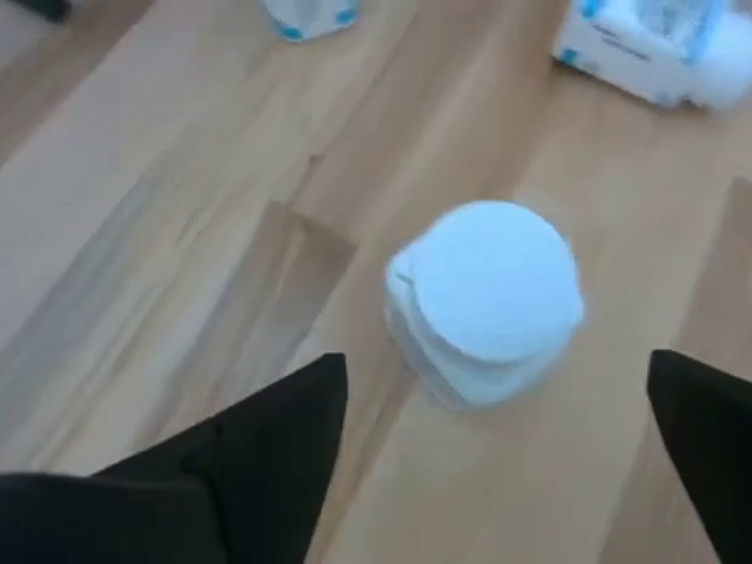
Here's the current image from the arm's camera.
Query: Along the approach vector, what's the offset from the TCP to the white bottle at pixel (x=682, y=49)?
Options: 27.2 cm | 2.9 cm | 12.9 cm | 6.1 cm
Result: 12.9 cm
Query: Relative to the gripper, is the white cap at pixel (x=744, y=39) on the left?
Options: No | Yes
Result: No
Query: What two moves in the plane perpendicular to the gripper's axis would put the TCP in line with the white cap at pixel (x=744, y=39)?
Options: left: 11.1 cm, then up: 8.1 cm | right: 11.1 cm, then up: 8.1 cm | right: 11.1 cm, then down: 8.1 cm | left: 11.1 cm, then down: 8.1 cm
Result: right: 11.1 cm, then up: 8.1 cm
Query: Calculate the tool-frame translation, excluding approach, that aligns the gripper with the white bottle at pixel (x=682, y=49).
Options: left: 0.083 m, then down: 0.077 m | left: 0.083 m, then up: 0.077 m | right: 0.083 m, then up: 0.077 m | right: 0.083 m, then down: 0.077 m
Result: right: 0.083 m, then up: 0.077 m
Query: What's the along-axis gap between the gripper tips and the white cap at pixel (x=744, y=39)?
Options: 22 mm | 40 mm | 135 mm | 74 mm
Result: 135 mm
